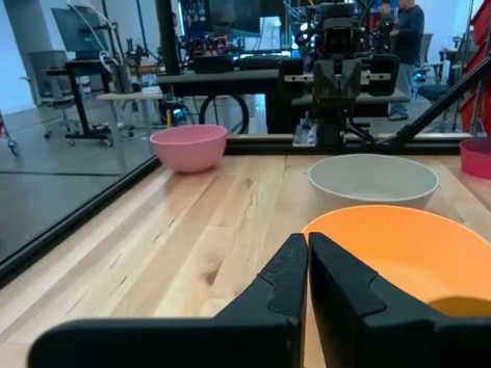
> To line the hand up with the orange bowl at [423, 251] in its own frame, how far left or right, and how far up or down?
14.1 cm right, 12.2 cm down
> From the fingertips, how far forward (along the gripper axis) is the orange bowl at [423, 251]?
20.9 cm
